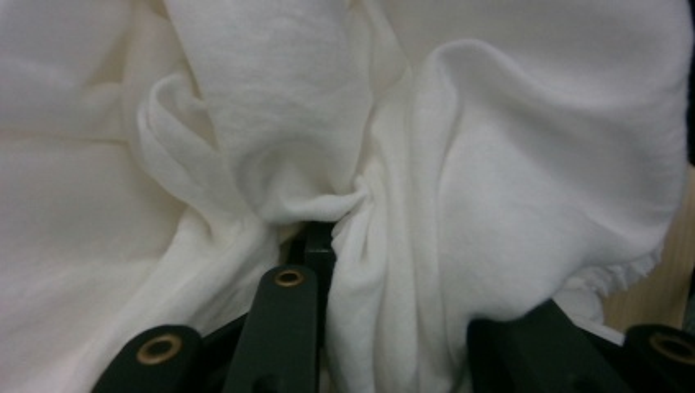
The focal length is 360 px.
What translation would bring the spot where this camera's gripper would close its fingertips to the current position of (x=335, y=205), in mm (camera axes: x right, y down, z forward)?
(-13, -5, -9)

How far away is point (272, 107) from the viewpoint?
0.302 ft

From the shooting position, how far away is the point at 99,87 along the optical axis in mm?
139

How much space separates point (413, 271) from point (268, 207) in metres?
0.052

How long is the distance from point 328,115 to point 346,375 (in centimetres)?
6.7

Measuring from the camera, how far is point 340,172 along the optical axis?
110mm

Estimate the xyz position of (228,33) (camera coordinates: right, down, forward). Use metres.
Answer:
(-0.030, -0.041, 0.088)

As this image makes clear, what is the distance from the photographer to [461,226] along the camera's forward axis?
80mm

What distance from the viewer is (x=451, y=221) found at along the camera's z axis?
0.268ft

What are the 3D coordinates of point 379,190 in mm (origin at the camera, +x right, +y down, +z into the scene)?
(9, -2, 105)

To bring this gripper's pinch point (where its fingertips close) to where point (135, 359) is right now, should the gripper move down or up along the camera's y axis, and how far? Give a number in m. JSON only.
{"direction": "down", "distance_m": 0.020}

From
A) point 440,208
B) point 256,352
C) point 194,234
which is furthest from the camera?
point 194,234

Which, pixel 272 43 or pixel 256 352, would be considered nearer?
pixel 256 352

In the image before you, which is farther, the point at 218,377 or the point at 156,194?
the point at 156,194

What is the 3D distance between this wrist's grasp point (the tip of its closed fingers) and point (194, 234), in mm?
71

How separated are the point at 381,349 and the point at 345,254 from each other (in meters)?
0.025

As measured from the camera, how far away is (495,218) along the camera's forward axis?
0.078 meters

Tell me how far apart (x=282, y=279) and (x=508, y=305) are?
0.160 ft

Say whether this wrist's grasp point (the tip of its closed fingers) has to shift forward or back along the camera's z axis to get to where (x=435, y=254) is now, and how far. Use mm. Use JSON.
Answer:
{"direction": "back", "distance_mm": 32}

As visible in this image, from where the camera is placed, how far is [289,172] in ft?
0.357

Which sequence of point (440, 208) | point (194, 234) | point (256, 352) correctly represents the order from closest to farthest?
point (256, 352) → point (440, 208) → point (194, 234)

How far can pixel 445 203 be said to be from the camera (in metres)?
0.084

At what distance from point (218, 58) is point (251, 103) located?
1.4 cm

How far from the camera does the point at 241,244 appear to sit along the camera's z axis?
0.116 metres

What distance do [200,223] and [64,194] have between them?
0.172 feet

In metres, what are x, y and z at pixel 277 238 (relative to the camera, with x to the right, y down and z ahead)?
(-0.025, 0.015, 0.126)
